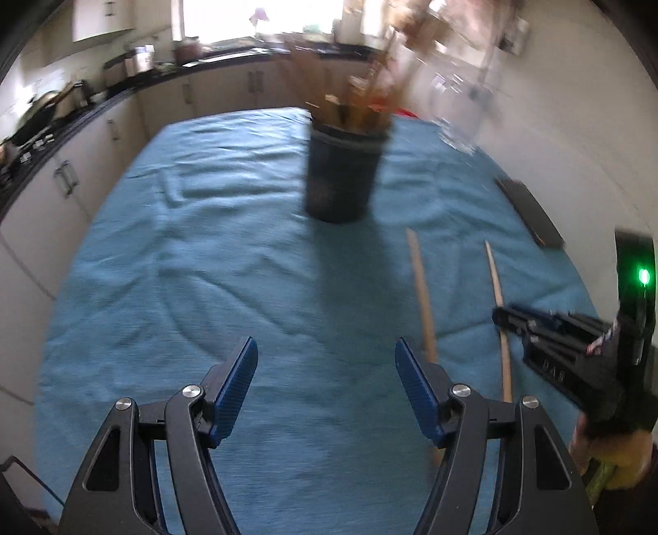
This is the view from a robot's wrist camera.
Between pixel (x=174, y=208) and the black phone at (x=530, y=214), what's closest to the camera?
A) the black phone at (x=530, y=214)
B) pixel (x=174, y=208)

B

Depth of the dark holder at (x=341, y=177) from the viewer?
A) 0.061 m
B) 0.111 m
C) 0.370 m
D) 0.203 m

D

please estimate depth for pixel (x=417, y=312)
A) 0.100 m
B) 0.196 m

B

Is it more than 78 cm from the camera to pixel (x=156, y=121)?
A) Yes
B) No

A

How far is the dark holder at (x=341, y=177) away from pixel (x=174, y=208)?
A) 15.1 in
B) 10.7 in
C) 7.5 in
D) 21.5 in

C

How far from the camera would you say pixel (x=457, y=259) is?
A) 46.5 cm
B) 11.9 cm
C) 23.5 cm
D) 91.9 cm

C

